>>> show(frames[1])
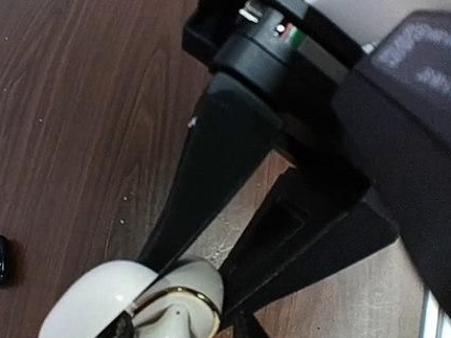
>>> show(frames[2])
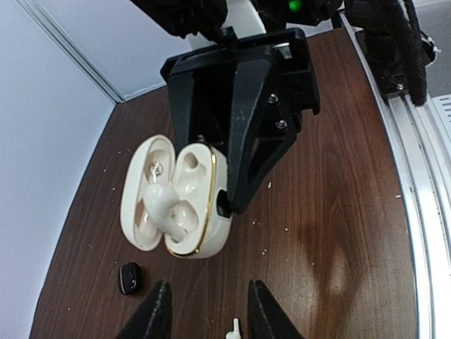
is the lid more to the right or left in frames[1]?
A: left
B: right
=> A: left
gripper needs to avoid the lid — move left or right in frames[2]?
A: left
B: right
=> B: right
